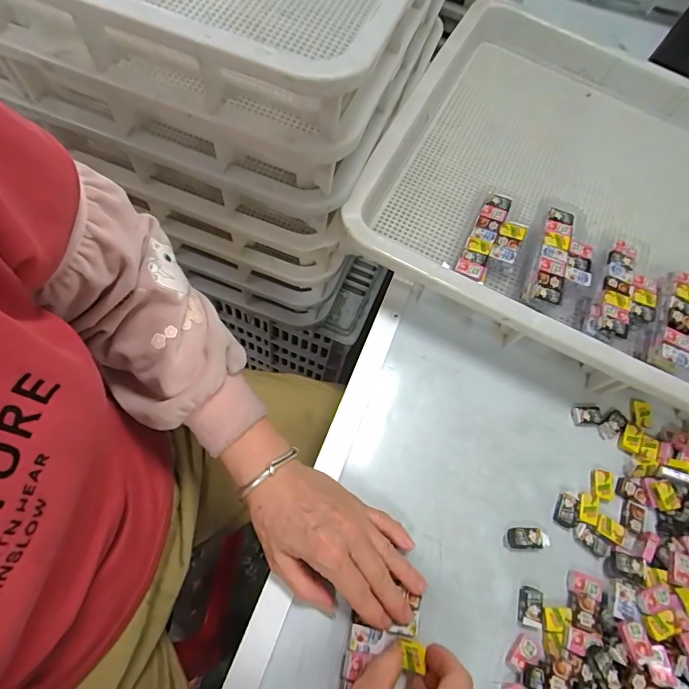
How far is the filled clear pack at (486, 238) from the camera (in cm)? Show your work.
Edges: (510, 198), (473, 280)
Actual size: about 9.7 cm
Size in pixels = sqrt((510 - 473)^2 + (280 - 198)^2) = 90 px
Focal length: about 440 px
Depth = focal length * actual size / size in pixels = 440 * 9.7 / 90 = 47.4 cm
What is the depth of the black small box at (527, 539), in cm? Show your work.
Edges: (503, 538), (548, 538)
Actual size: about 3.9 cm
Size in pixels = 548 - 503 = 45 px
Depth = focal length * actual size / size in pixels = 440 * 3.9 / 45 = 38.1 cm
